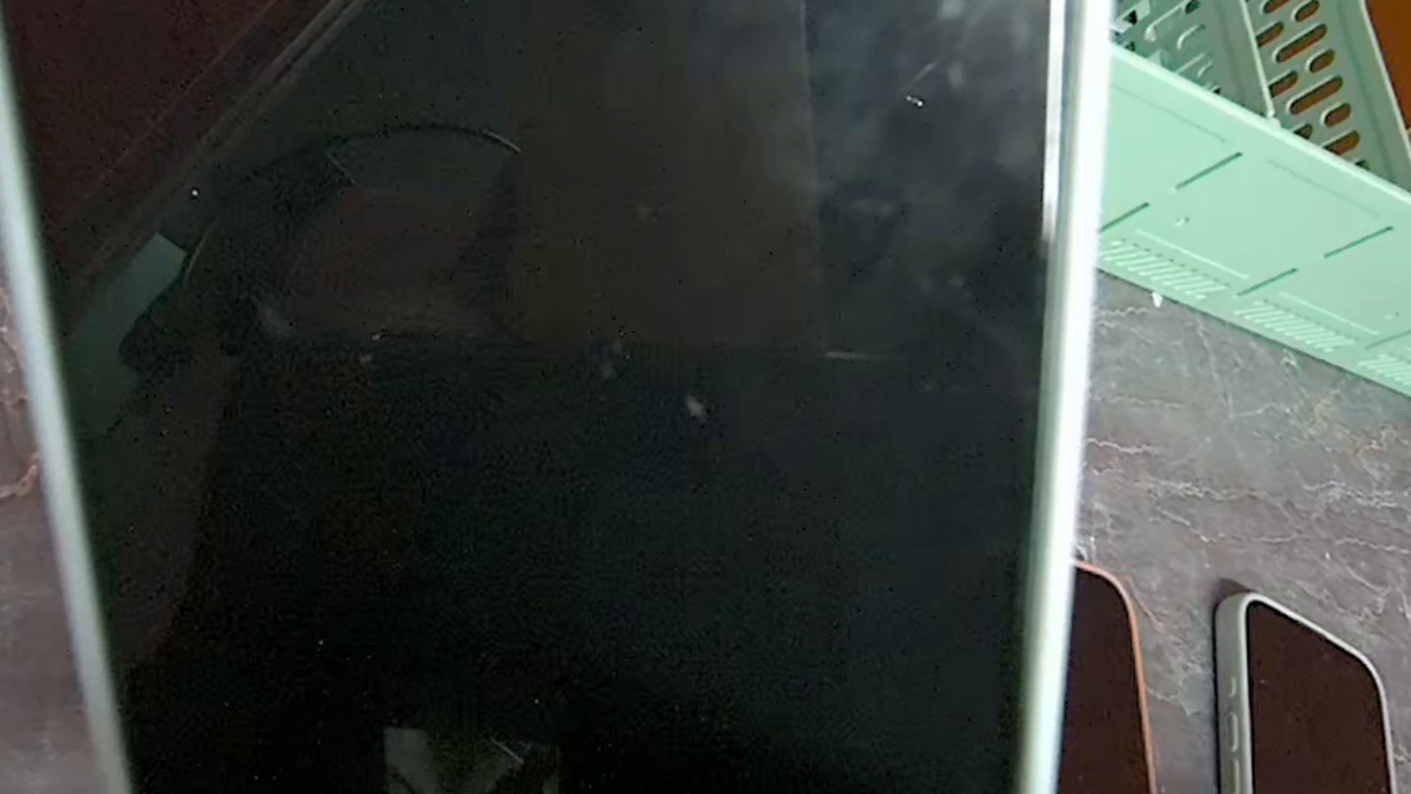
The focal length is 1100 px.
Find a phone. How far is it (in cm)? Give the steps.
Position in the image: (535, 26)
Opposite edges: (43, 452), (1077, 445)
Size in the image = sqrt((1077 - 43)**2 + (452 - 445)**2) = 1034 px
True size ~ 7.6 cm
Depth = focal length * true size / size in the image = 1100 * 7.6 / 1034 = 8.1 cm
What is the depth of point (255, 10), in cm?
7.5
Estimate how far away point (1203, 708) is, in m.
0.37
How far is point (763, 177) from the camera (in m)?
0.07
